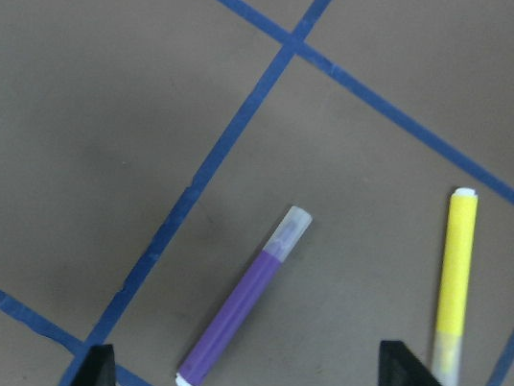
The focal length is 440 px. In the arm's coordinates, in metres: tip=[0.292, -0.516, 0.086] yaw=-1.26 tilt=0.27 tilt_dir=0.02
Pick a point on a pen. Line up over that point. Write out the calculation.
Pen: pixel (244, 309)
Spot straight below the gripper: (220, 317)
Offset right in the picture: about 0.014 m
Offset up in the picture: about 0.004 m
Picture right, in the arm's axes = (cos(yaw), sin(yaw)) = (cos(-1.26), sin(-1.26)) = (0.306, -0.952)
Picture up, in the arm's axes = (-sin(yaw), cos(yaw)) = (0.952, 0.306)
Move = offset right * picture right + offset up * picture up = 0.014 * (0.306, -0.952) + 0.004 * (0.952, 0.306) = (0.008, -0.012) m
Goal = tip + move = (0.292, -0.516) + (0.008, -0.012) = (0.300, -0.528) m
Length of the move = sqrt(0.008^2 + (-0.012)^2) = 0.014 m
Lined up before the move (within 0.02 m)? 0.014 < 0.02, so yes
